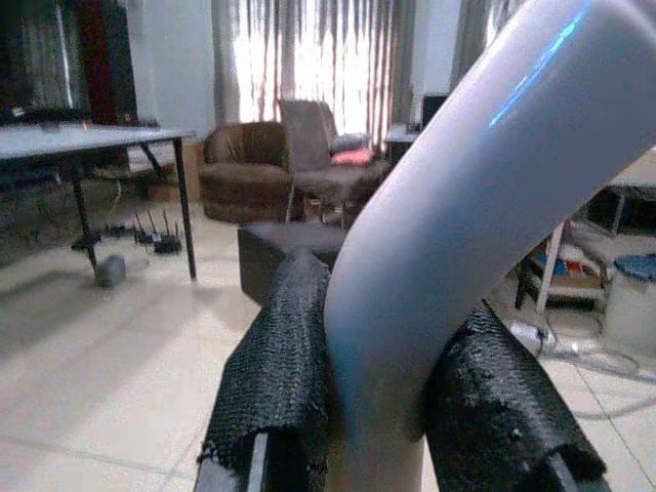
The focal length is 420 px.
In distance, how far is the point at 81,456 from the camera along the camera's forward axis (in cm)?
91.6

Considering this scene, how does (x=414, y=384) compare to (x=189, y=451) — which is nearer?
(x=414, y=384)

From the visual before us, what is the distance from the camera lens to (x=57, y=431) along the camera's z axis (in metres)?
0.98

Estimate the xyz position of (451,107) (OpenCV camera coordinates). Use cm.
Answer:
(1.9, -2.1, 6.5)

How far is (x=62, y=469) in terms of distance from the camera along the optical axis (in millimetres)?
885

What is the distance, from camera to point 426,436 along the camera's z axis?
74 mm

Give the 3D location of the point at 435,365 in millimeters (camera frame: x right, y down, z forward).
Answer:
(17, 19, 66)

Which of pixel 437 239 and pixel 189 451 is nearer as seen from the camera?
pixel 437 239

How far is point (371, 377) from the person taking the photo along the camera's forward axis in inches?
2.65

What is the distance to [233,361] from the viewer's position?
0.07 metres

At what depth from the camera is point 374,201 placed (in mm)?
73

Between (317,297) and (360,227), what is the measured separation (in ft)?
0.06

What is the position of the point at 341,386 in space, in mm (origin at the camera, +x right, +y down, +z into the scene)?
(2, 24, 70)

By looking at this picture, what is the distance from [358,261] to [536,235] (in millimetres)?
27

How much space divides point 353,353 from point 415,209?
0.081ft

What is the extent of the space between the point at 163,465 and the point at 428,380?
3.350ft

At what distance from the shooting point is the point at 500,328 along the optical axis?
0.07m

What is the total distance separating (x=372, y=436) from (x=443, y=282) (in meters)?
0.03

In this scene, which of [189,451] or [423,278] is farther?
[189,451]

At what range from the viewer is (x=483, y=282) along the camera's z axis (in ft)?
0.21
